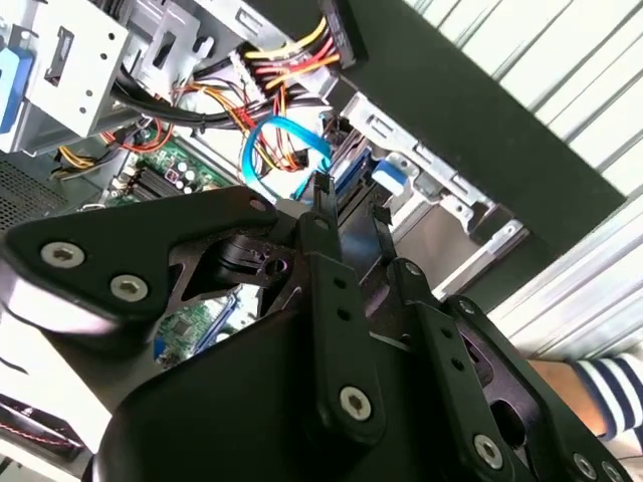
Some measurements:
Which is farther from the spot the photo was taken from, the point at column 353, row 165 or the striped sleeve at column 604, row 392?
It would be the striped sleeve.
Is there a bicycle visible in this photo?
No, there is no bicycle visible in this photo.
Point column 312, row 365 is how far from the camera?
I'd say 7.0 cm.
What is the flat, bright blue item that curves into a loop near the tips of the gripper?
It appears to be a flat, bright blue cable.
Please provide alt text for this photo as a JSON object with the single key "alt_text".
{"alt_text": "A black robotic gripper reaches into an open computer case containing cables and a green circuit board."}
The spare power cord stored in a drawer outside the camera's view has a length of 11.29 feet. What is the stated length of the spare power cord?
11.29 feet
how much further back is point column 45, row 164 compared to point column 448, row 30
The gap is 7.4 cm.
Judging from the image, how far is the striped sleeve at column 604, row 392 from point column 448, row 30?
Around 38.3 cm, point to point.
